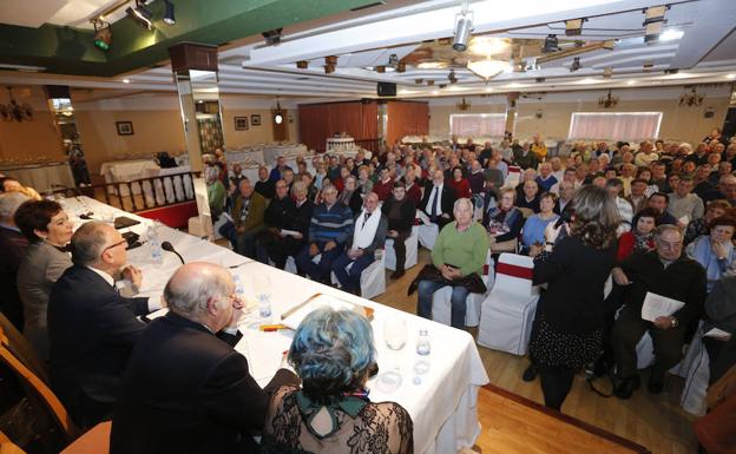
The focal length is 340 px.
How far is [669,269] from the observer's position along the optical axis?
2.51m

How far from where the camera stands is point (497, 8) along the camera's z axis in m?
2.46

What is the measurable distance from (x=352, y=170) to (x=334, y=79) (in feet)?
6.22

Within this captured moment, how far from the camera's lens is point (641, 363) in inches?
110

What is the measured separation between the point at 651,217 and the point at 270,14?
358 centimetres

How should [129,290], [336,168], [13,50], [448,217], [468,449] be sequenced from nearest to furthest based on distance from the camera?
[468,449], [129,290], [13,50], [448,217], [336,168]

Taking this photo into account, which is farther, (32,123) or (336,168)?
(32,123)

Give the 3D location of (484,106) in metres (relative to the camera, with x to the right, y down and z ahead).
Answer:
(5.26, -5.45, 15.30)

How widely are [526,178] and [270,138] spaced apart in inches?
519

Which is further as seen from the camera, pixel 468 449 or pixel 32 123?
pixel 32 123

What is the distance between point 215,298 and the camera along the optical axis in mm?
1282

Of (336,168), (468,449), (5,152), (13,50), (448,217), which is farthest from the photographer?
(5,152)

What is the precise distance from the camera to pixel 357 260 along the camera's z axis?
12.8 ft

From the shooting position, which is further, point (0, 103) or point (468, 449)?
point (0, 103)

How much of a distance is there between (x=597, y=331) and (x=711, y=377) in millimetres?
937

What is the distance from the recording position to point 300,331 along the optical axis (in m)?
1.09

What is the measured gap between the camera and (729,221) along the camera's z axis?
2611mm

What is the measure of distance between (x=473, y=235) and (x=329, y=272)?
1738 mm

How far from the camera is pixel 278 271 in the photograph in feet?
8.92

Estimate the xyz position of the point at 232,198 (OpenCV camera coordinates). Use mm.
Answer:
(-2085, -437, 5219)

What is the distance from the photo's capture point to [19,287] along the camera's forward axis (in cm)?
204

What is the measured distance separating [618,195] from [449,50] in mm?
2798

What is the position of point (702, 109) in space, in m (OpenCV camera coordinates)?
(11.17, -3.94, 11.29)
